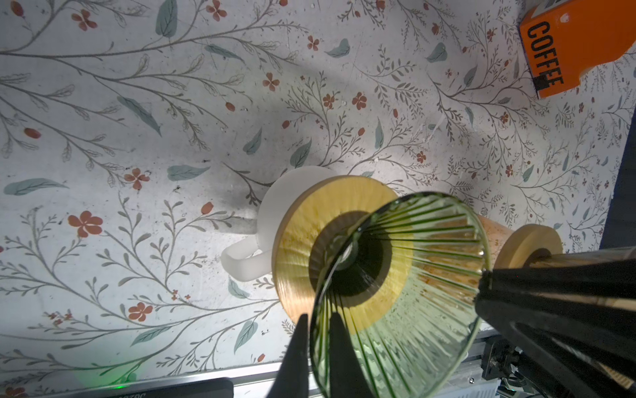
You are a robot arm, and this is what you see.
The camera's distance to the spot at (367, 21) comes out to 22.8 centimetres.
Comparing how far the spot at (456, 313) and the spot at (59, 55) are from the camera, the nearer is the spot at (456, 313).
The camera is separated from the spot at (578, 133) by 40.0 centimetres.
The vector from the spot at (142, 105) to the spot at (367, 21) has a length of 22.0 centimetres.
From where the picture was taken, the spot at (297, 96) is about 21.2 centimetres away.
Going straight from the spot at (195, 110) to the spot at (59, 55) covers 8.4 centimetres.
